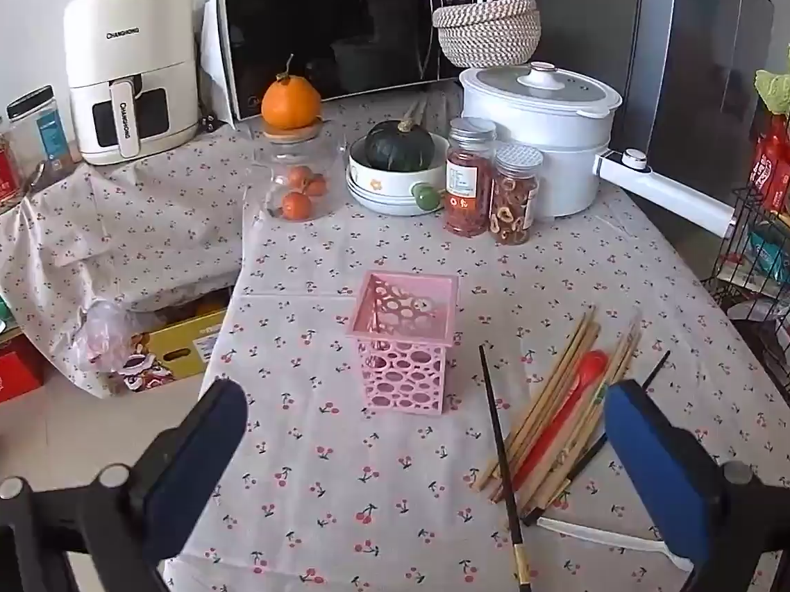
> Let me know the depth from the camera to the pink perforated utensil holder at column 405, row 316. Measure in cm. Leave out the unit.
37.4
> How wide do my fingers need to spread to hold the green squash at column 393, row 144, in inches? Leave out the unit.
3.9
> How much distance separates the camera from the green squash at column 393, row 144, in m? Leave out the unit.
0.566
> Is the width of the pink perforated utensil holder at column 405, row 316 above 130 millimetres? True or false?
false
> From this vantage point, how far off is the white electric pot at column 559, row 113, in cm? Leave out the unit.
47.7
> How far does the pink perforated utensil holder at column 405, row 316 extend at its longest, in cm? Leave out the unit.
11.7
